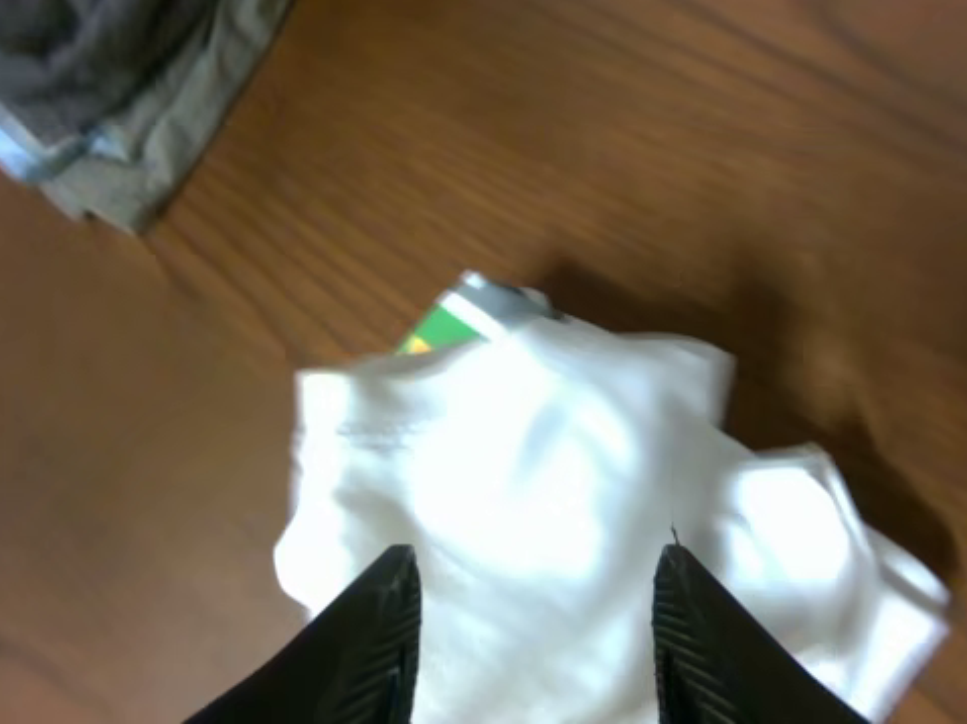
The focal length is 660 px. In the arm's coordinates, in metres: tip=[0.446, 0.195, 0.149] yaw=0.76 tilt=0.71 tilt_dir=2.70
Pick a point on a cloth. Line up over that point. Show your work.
Cloth: pixel (51, 57)
Spot straight below the gripper: (667, 542)
Offset right in the image: about -0.254 m
Offset up in the image: about 0.207 m
Image right, in the arm's axes = (cos(yaw), sin(yaw)) = (cos(0.76), sin(0.76)) = (0.725, 0.689)
Image up, in the arm's axes = (-sin(yaw), cos(yaw)) = (-0.689, 0.725)
Move = offset right * image right + offset up * image up = -0.254 * (0.725, 0.689) + 0.207 * (-0.689, 0.725) = (-0.327, -0.025) m
New position = tip + move = (0.446, 0.195) + (-0.327, -0.025) = (0.119, 0.170) m
Length of the move = sqrt((-0.327)^2 + (-0.025)^2) = 0.328 m
Lined up before the move (within 0.02 m)? 0.328 >= 0.02, so no
